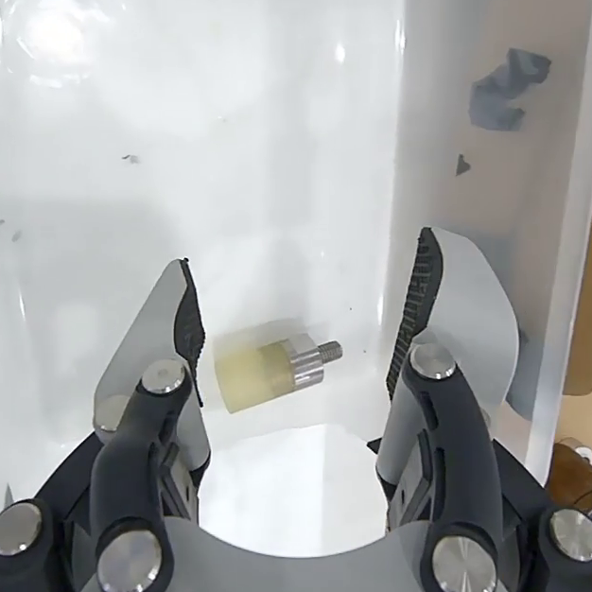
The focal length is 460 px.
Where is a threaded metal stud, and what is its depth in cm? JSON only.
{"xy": [269, 371], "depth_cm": 20.7}
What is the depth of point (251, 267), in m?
0.211
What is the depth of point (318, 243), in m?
0.221
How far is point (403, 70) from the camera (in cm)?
20.9
